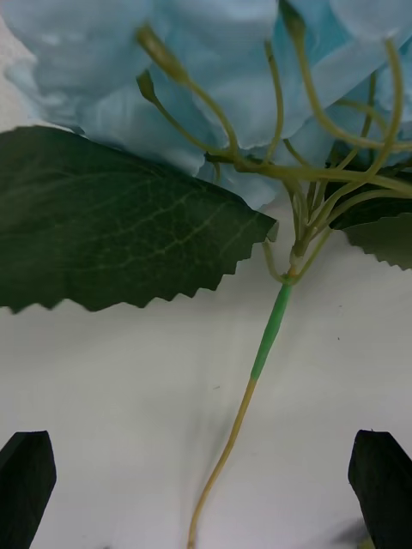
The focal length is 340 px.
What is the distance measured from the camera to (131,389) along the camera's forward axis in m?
0.165

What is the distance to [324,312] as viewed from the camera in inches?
6.07

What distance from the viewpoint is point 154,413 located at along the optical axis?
0.554 ft

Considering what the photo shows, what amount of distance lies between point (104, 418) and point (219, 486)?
0.073 meters

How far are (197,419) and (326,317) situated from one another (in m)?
0.081

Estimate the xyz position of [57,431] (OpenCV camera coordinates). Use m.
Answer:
(-0.076, 0.081, 0.172)

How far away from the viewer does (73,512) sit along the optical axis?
186 millimetres

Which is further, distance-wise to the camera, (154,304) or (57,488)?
(57,488)

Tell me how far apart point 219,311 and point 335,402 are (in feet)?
0.248

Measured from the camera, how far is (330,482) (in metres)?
0.180

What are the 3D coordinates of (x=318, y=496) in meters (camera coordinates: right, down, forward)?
(0.062, 0.121, 0.182)

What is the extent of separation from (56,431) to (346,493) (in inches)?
6.25

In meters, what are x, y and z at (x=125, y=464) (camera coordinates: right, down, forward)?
(-0.042, 0.101, 0.177)

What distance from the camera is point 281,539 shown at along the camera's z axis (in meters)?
0.191

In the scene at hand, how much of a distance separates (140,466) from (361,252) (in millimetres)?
155

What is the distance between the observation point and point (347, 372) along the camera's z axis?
0.162 m

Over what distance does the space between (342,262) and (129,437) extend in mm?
137

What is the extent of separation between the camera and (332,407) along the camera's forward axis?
16.7cm

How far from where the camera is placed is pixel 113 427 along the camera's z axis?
0.562ft
